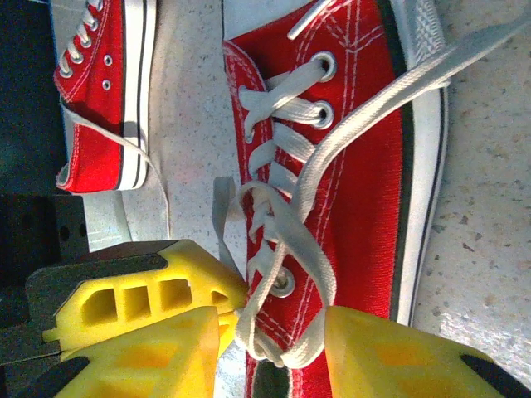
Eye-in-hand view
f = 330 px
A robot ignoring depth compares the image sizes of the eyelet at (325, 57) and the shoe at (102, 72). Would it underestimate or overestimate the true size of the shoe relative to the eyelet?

underestimate

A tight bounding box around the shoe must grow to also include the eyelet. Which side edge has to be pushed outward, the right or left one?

right

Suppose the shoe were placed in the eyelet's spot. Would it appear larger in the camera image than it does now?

yes

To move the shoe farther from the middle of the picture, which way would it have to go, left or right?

left

